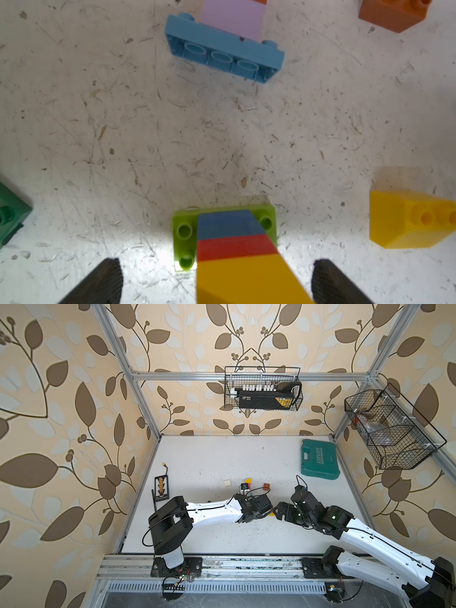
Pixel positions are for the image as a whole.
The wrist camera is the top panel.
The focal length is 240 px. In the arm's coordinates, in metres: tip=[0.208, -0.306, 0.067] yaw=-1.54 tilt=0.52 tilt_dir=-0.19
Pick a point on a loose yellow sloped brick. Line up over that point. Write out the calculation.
Loose yellow sloped brick: pixel (411, 219)
Where the gripper would land: (216, 271)
Error right in the picture ~ 0.110 m
Error up in the picture ~ 0.009 m
Picture right, in the arm's axes = (cos(yaw), sin(yaw)) = (cos(-1.54), sin(-1.54)) = (0.031, -1.000)
Picture up, in the arm's axes = (-sin(yaw), cos(yaw)) = (1.000, 0.031)
Move = error right * picture right + error up * picture up = 0.110 * (0.031, -1.000) + 0.009 * (1.000, 0.031) = (0.012, -0.110) m
New position = tip + move = (0.208, -0.306) + (0.012, -0.110) = (0.220, -0.416) m
Distance to move = sqrt(0.012**2 + (-0.110)**2) = 0.111 m
Lined up before moving (within 0.02 m)? 0.111 >= 0.02, so no
